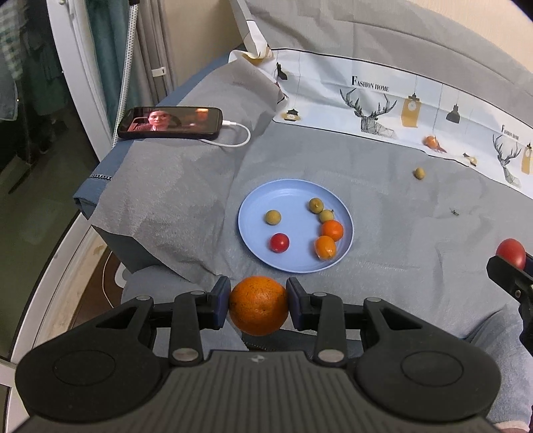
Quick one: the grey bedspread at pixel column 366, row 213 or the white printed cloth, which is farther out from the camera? The white printed cloth.
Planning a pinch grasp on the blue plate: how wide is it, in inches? 7.8 in.
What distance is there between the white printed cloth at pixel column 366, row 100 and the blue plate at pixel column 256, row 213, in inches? 20.6 in.
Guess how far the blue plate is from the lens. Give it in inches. 17.0 in.
